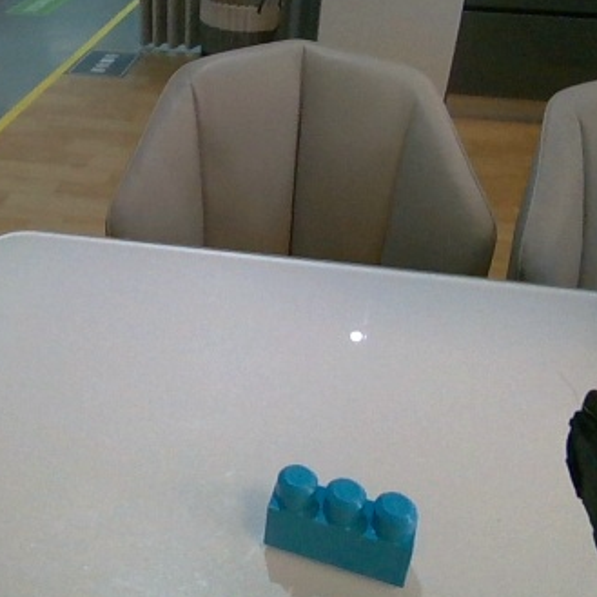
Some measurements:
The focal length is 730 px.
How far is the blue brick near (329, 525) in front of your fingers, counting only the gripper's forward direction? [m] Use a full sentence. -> Along where the gripper points, the separation between its tips and the blue brick near (329, 525) is 0.231 meters.
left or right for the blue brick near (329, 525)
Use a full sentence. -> To center on the blue brick near (329, 525), the arm must translate right.
